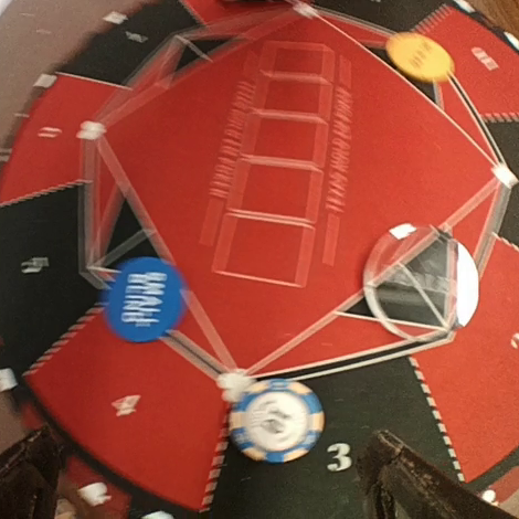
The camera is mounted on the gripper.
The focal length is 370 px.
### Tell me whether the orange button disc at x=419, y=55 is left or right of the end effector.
Right.

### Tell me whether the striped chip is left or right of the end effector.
Right.

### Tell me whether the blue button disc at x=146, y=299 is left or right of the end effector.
Left.

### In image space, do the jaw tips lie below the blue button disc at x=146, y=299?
Yes.

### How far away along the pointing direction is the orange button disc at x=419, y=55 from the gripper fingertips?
7.6 in.

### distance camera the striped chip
6.2 in.

